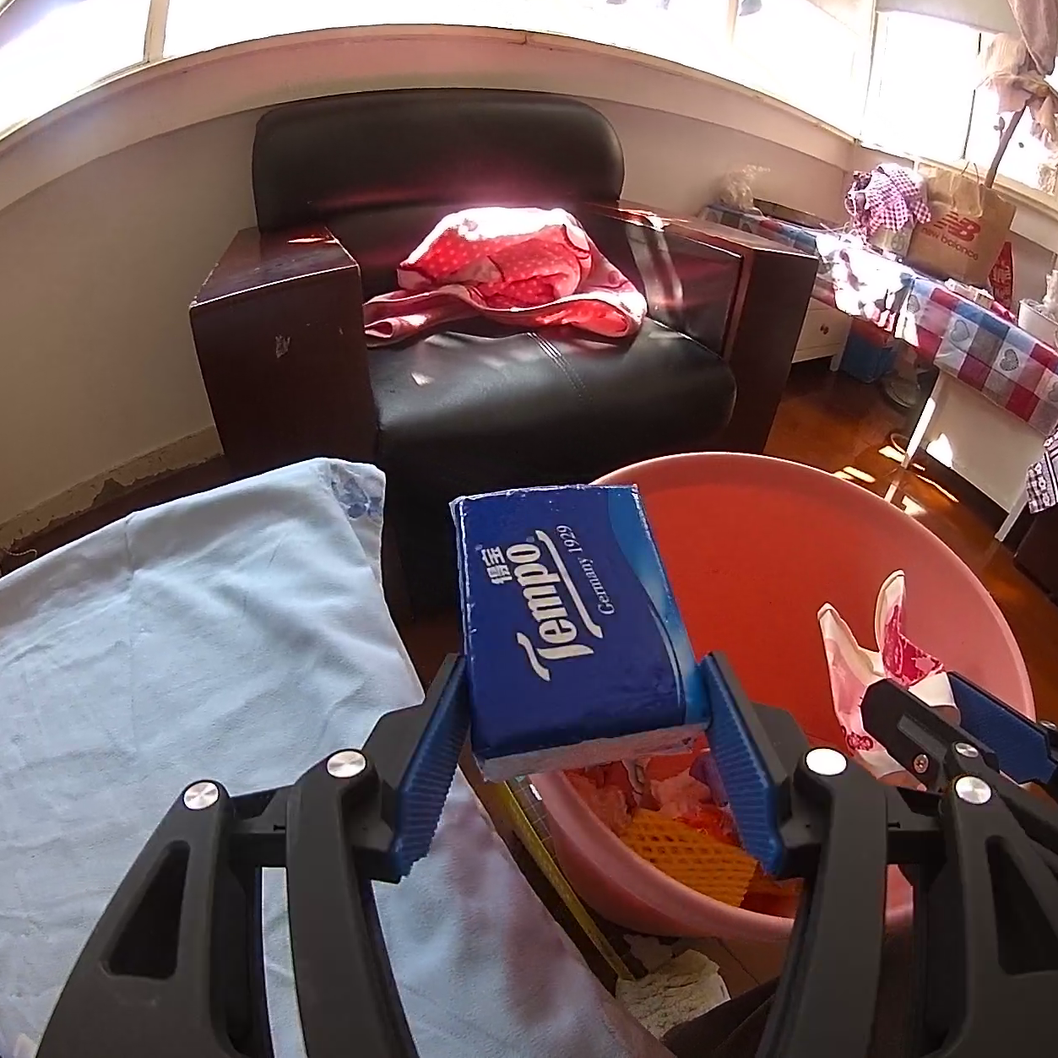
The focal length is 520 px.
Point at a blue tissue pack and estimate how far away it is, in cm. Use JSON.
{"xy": [581, 663], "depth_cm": 10.9}
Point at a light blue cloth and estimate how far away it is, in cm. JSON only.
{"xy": [219, 632], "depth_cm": 18.9}
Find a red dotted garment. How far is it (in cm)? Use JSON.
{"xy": [524, 267], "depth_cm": 77.3}
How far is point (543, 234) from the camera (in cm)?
75.2
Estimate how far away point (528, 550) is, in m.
0.13
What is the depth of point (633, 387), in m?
0.71
